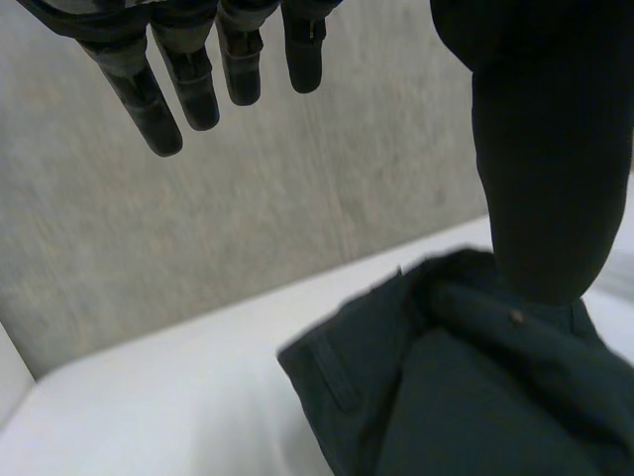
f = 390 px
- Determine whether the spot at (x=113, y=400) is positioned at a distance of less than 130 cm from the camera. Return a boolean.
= true
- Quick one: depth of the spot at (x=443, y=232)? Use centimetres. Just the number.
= 77.8
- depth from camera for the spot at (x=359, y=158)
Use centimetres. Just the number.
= 70.2
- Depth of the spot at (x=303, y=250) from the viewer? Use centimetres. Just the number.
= 71.4
